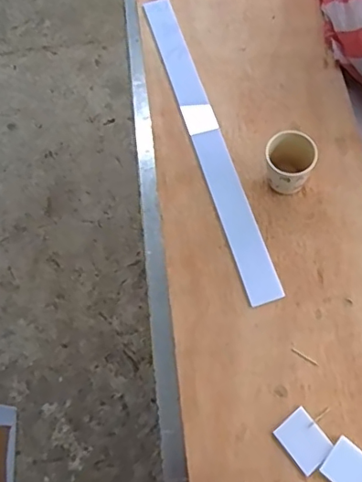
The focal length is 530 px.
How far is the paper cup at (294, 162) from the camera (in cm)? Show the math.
Edges: (291, 129), (291, 195)
Real span: about 9.9 cm
Apparent span = 195 - 129 = 66 px
Distance from the camera = focal length * real span / apparent span = 530 * 9.9 / 66 = 79.5 cm
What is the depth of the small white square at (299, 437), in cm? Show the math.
Edges: (283, 420), (321, 466)
Real span: about 7.4 cm
Apparent span = sqrt((321 - 283)^2 + (466 - 420)^2) = 60 px
Distance from the camera = focal length * real span / apparent span = 530 * 7.4 / 60 = 65.4 cm
